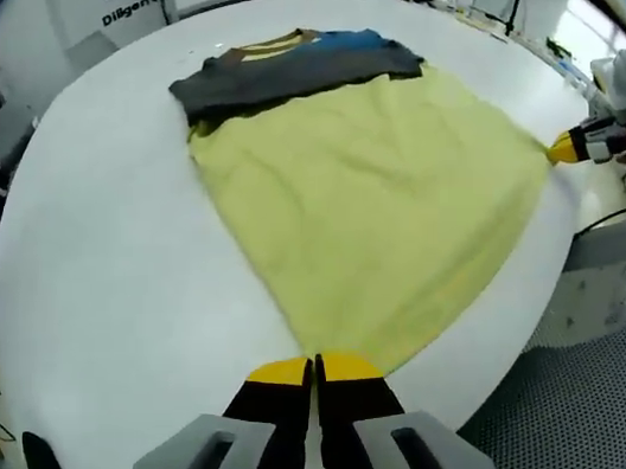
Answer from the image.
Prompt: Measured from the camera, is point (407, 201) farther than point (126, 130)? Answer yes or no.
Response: No

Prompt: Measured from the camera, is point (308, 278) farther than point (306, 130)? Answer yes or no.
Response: No

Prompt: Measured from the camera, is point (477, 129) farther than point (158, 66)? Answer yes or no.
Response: No

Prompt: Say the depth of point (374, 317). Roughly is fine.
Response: 13 centimetres

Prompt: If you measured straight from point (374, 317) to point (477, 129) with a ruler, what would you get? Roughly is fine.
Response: 24 centimetres

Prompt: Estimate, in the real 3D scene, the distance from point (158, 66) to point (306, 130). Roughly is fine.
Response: 38 centimetres

